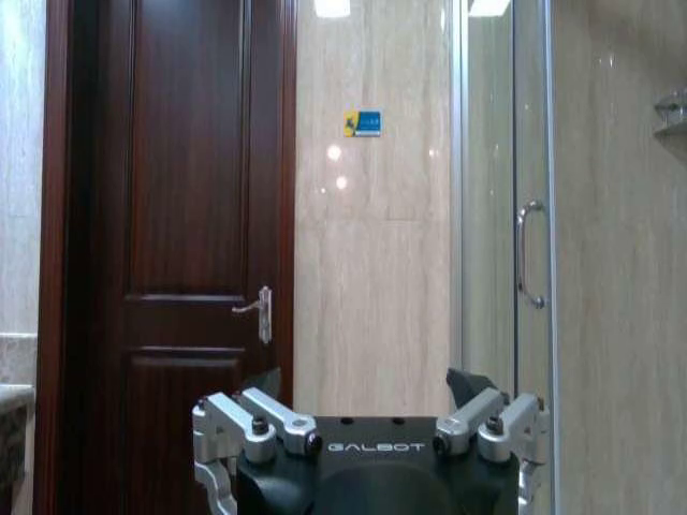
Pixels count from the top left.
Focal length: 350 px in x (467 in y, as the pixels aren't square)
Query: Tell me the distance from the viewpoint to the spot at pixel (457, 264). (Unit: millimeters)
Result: 1090 millimeters
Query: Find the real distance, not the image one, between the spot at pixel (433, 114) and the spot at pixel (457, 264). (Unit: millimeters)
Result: 382 millimeters
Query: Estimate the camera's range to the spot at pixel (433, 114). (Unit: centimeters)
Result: 115.3 centimeters
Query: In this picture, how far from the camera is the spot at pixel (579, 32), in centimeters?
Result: 116.0 centimeters
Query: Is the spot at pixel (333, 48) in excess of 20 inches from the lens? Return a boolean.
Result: true
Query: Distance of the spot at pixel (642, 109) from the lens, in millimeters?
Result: 1140 millimeters
